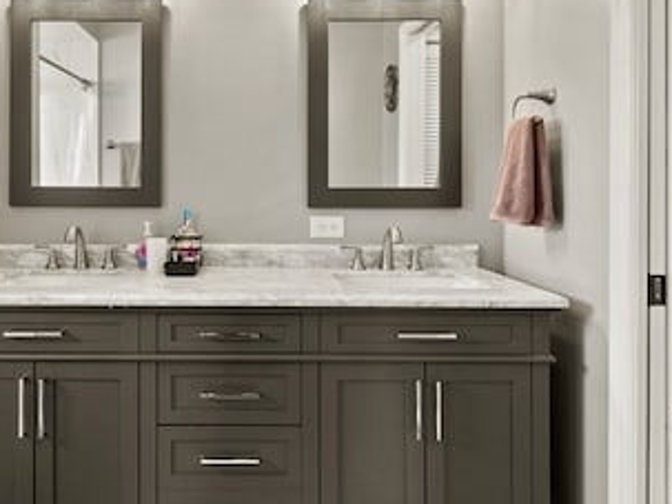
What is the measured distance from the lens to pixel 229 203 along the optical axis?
2.92 m

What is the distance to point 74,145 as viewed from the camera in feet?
9.31

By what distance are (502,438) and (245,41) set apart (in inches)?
65.6

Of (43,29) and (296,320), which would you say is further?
(43,29)

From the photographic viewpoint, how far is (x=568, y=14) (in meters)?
2.36

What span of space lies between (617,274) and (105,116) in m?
1.86

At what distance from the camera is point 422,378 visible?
2.28m

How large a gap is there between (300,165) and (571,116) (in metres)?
1.02

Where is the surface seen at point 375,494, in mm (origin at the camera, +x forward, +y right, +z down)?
(2290, 104, 689)

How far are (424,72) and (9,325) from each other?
69.3 inches

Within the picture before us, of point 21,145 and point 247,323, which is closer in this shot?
point 247,323

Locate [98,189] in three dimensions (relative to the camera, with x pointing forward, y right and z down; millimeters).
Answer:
(2852, -915, -239)

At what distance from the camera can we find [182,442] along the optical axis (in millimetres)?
2218

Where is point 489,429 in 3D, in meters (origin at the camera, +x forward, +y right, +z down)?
(2.31, 0.43, 0.50)

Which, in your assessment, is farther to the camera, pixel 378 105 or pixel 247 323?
pixel 378 105

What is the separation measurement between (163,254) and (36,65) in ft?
2.96

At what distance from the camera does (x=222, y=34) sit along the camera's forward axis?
2.86m

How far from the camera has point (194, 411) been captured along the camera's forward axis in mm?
2217

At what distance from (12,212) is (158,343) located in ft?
3.46

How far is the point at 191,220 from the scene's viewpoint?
2788 mm

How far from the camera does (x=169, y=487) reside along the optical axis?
87.3 inches
